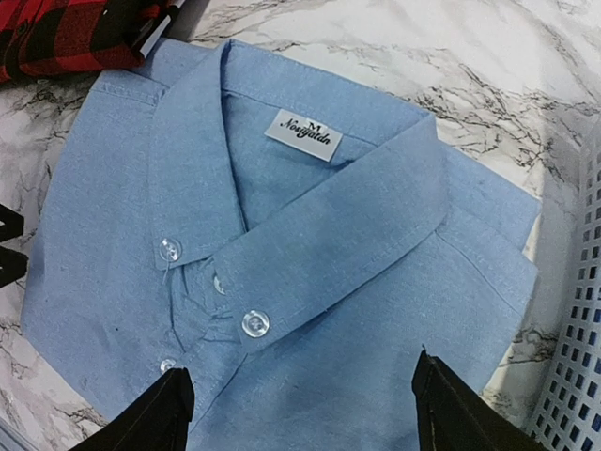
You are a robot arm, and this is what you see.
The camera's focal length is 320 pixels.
estimated depth of pixel (443, 146) ... 6.1 inches
camera range to pixel (100, 211) ... 6.4 inches
the light blue shirt located at (310, 255) distance from viewpoint ... 5.3 inches
excess range of pixel (53, 272) relative to pixel (557, 332) ... 0.9 inches
the light blue shirt located at (310, 255) / pixel (53, 272) distance ... 6.4 inches
pixel (351, 169) vs pixel (224, 44) nearer ... pixel (351, 169)
pixel (449, 256) camera distance ... 5.3 inches
